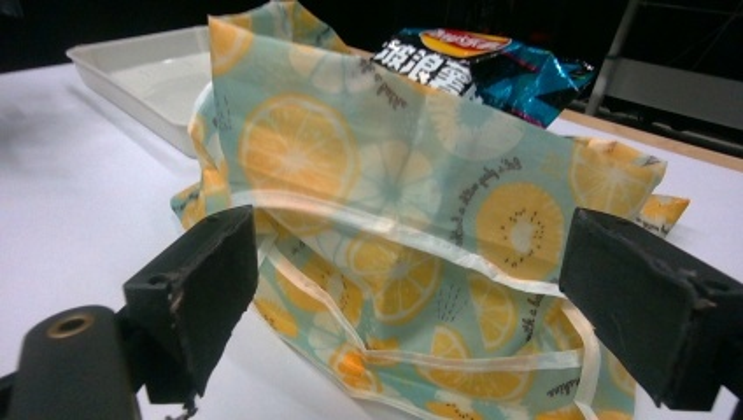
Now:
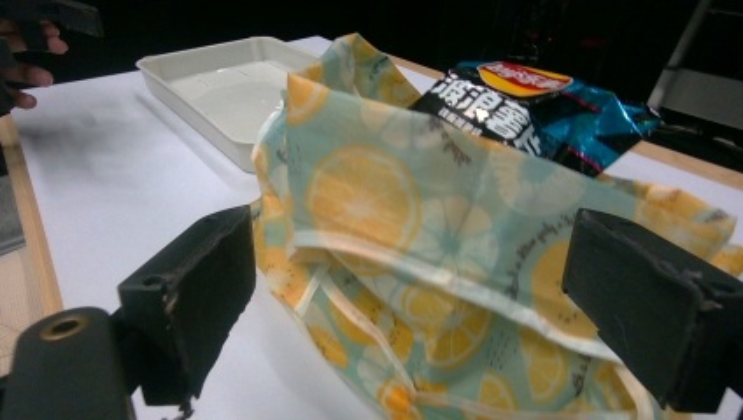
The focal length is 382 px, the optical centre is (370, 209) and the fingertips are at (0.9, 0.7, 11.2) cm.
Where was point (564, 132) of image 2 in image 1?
[506, 93]
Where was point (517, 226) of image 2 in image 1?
[459, 171]
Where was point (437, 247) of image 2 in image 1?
[377, 195]
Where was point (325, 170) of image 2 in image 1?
[256, 122]
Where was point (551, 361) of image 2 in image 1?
[501, 308]
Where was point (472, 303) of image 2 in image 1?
[417, 251]
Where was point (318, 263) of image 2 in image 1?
[264, 234]
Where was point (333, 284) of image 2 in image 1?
[280, 254]
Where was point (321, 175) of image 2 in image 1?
[252, 128]
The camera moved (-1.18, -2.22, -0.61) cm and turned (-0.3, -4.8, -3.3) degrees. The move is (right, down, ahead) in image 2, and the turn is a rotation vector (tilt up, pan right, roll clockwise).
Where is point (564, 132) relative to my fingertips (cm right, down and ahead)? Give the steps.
Match in image 1: (506, 93)
Lens distortion: small
Without the rotation = (506, 93) rotated by (0.3, 4.8, 3.3) degrees = (550, 96)
Shift in y = 96 - 132 = -36 px
Pixels from centre = 96 - 209 = -113 px
Depth = (focal length * move down - pixels from centre * move ahead) / shift = (382 * (-2.22) - (-113) * (-0.61)) / (-36) = (-848.04 - 68.93) / (-36) = -916.97 / (-36) = 25.5 cm
Right of the camera = (x - centre x) * depth / focal length = (564 - 370) * 25.5 / 382 = 13.0 cm
Down from the camera = (y - centre y) * depth / focal length = (132 - 209) * 25.5 / 382 = -5.1 cm
From the fingertips = (right, down, depth) - fingertips = (13.0, -5.1, 25.5) - (0.9, 0.7, 11.2) = (12.1, -5.8, 14.3) cm
Would the fingertips close on that exact spot? no
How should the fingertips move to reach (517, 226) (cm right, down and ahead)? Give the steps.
Match in image 1: (459, 171)
Lens distortion: small
Without the rotation = (459, 171) rotated by (0.3, 4.8, 3.3) degrees = (496, 174)
Shift in y = 174 - 226 = -52 px
Pixels from centre = 174 - 209 = -35 px
Depth = (focal length * move down - pixels from centre * move ahead) / shift = (382 * (-2.22) - (-35) * (-0.61)) / (-52) = (-848.04 - 21.35) / (-52) = -869.39 / (-52) = 16.7 cm
Right of the camera = (x - centre x) * depth / focal length = (517 - 370) * 16.7 / 382 = 6.4 cm
Down from the camera = (y - centre y) * depth / focal length = (226 - 209) * 16.7 / 382 = 0.7 cm
From the fingertips = (right, down, depth) - fingertips = (6.4, 0.7, 16.7) - (0.9, 0.7, 11.2) = (5.5, 0.0, 5.5) cm
Would the fingertips close on that exact spot? no
